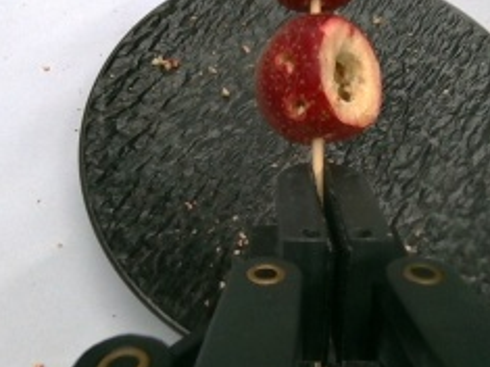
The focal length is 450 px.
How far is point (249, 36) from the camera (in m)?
0.23
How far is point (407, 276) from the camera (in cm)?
7.0
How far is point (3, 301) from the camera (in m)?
0.17
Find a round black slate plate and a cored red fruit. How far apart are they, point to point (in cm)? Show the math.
Round black slate plate: pixel (457, 155), depth ~ 20.7 cm
Cored red fruit: pixel (317, 74), depth ~ 8.8 cm
Gap in the image plane ~ 7.7 cm
Depth gap = 20.7 - 8.8 = 11.9 cm
Total distance = sqrt(gap in the image plane**2 + depth gap**2) = sqrt(7.7**2 + 11.9**2) = 14.2 cm
